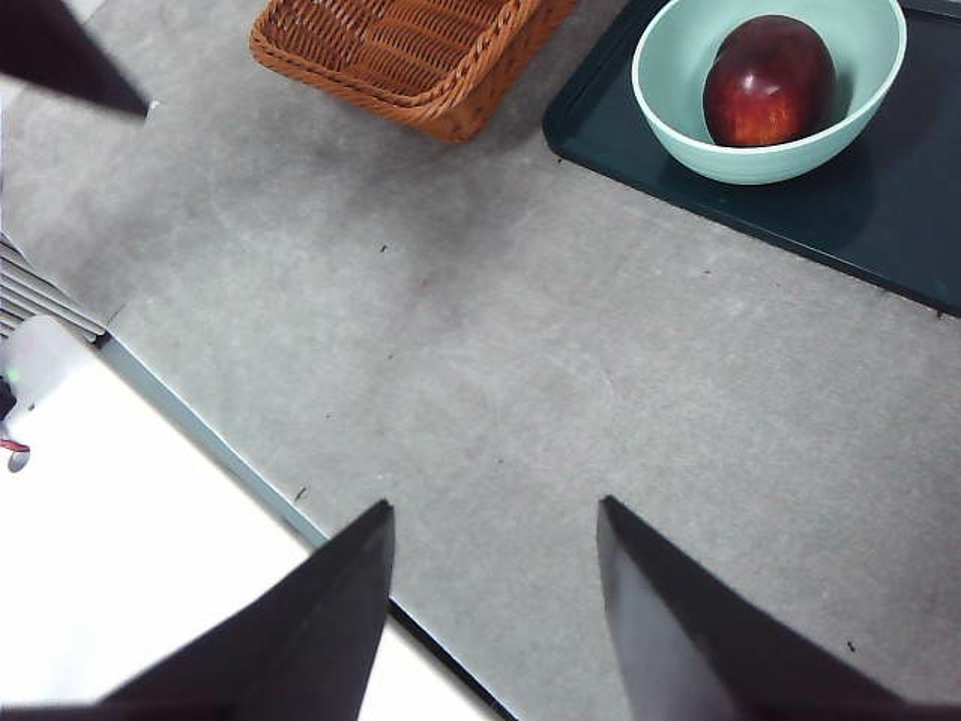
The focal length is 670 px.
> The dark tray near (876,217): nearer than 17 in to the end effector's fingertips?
Yep
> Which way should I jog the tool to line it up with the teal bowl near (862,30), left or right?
Right
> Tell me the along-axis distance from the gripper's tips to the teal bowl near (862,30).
About 25.3 cm
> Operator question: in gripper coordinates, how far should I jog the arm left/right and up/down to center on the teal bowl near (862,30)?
17.6 cm right, 10.1 cm up
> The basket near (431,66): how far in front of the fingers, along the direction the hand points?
About 40.0 cm
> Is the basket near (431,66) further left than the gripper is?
Yep
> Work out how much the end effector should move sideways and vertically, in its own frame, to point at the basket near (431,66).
4.1 cm left, 9.0 cm up
